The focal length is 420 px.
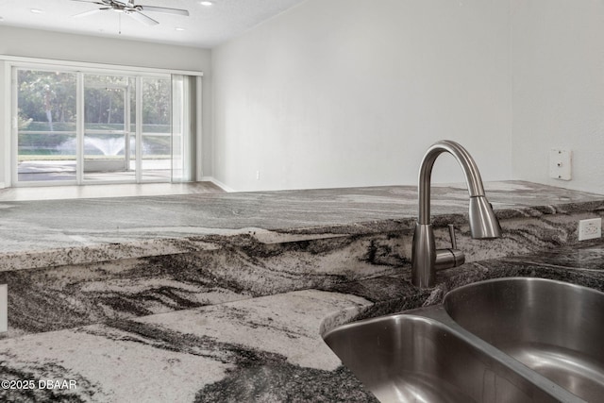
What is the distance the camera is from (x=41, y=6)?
529cm

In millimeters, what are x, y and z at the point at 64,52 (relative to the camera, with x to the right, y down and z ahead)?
(-3875, -2434, 6855)

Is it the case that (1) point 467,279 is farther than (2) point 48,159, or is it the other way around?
(2) point 48,159

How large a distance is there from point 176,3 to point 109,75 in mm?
3069

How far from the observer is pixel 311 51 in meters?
4.20

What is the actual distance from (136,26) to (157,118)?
181 cm

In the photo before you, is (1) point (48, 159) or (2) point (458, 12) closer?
(2) point (458, 12)

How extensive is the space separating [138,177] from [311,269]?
7.41m

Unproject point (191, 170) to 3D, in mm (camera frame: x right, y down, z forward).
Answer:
(-2079, -584, 7875)

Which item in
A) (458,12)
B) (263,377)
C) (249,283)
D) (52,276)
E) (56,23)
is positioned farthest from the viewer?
(56,23)

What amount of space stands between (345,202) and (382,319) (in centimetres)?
44

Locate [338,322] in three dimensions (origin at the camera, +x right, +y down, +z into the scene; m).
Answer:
(0.07, 0.23, 0.79)

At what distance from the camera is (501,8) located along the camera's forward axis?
1930 mm

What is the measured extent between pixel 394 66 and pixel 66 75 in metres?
6.24

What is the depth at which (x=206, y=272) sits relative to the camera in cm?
81

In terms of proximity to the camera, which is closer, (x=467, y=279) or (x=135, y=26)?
(x=467, y=279)

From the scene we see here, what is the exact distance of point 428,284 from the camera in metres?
0.90

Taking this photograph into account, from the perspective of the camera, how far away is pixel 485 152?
2062mm

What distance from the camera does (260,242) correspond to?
0.82 meters

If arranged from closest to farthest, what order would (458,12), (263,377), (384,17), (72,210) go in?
(263,377) → (72,210) → (458,12) → (384,17)

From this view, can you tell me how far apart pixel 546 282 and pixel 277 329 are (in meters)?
0.75

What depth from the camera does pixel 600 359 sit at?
98 cm

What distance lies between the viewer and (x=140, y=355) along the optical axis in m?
0.62
